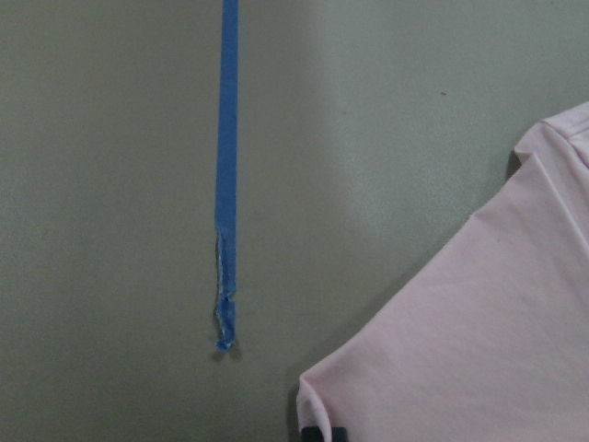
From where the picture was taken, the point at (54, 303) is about 7.1 in away.
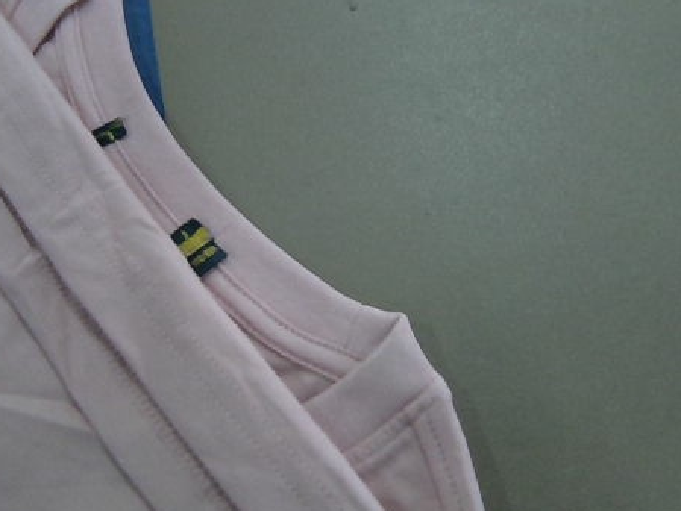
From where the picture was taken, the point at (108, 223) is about 8.2 in away.
